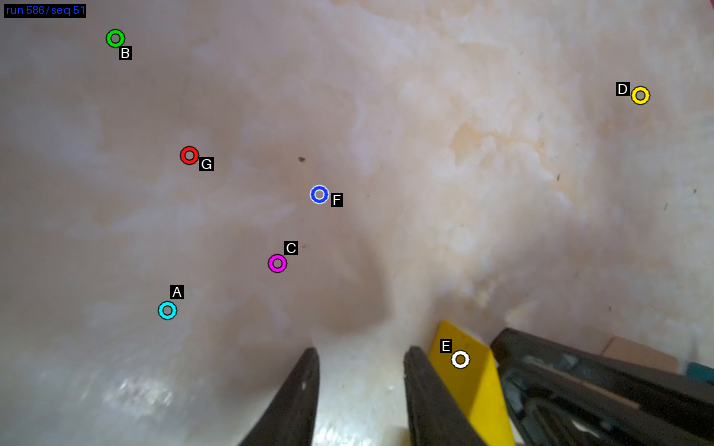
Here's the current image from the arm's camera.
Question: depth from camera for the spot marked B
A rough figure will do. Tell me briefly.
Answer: Depth: 74mm.

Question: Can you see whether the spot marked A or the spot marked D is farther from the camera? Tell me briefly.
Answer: Probably the spot marked D.

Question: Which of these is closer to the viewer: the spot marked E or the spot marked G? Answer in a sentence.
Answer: The spot marked G sits closer.

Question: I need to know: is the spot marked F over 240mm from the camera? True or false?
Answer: False.

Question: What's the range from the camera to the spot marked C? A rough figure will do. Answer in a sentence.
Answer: That's 93mm.

